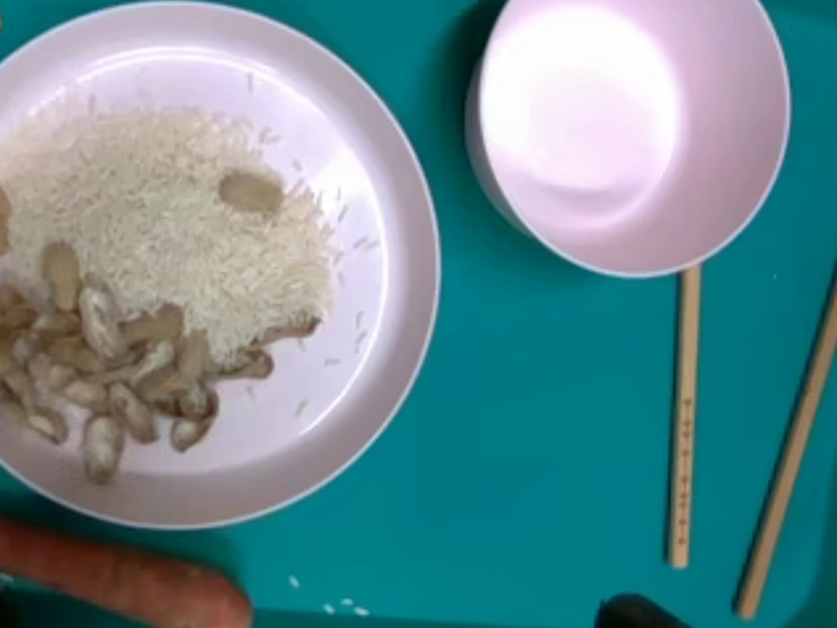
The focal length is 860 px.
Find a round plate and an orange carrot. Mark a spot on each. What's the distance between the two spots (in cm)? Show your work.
Round plate: at (154, 54), depth ~ 30.5 cm
Orange carrot: at (170, 595), depth ~ 30.3 cm
Gap in the image plane ~ 19.2 cm
Depth gap = 30.5 - 30.3 = 0.2 cm
Straight-line distance = sqrt(gap in the image plane**2 + depth gap**2) = sqrt(19.2**2 + 0.2**2) = 19.2 cm
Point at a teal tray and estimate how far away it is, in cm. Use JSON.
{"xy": [476, 534], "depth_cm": 35.1}
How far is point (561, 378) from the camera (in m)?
0.353
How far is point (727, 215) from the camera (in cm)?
31.4
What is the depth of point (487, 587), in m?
0.354
